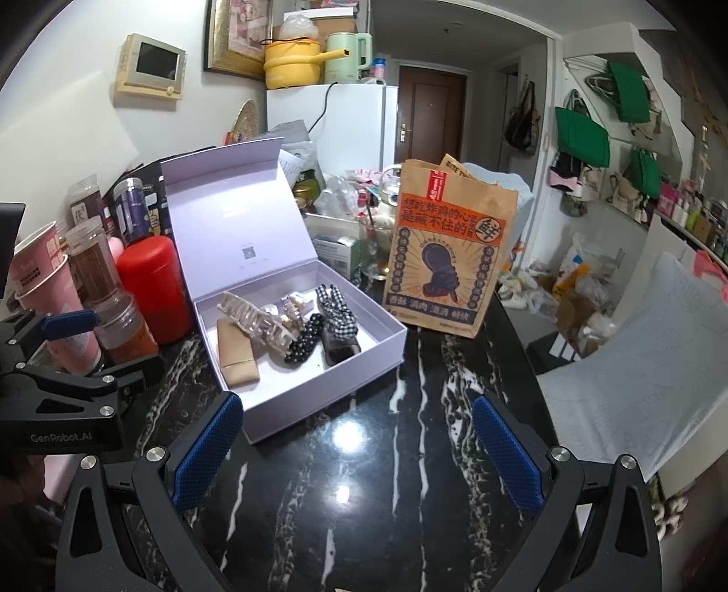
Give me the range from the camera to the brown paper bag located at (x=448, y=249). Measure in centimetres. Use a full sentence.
The depth of the brown paper bag located at (x=448, y=249) is 34.7 cm.
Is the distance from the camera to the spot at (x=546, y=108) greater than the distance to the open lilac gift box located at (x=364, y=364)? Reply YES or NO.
YES
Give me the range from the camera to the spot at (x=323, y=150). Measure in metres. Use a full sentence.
The camera sees the spot at (x=323, y=150) at a depth of 0.951 m.
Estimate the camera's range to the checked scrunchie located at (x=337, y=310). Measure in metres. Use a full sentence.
The camera sees the checked scrunchie located at (x=337, y=310) at a depth of 0.358 m.
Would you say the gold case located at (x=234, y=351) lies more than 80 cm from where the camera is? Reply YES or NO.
NO
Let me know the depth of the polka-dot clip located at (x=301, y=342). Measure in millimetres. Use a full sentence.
Measured from the camera, the polka-dot clip located at (x=301, y=342) is 356 mm away.
